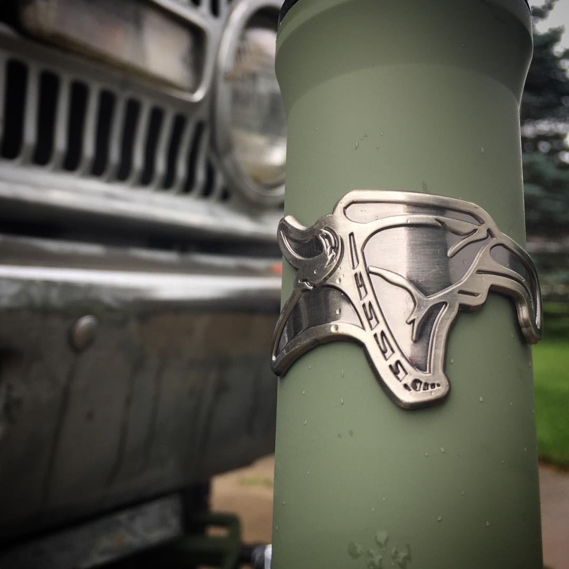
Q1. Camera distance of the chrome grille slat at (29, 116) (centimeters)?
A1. 113 centimeters.

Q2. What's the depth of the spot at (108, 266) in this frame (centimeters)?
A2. Depth: 117 centimeters.

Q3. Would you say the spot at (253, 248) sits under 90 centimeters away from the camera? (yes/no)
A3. no

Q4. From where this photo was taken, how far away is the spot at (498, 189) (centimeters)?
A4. 80 centimeters.

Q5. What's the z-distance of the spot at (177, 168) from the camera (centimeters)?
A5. Roughly 133 centimeters.

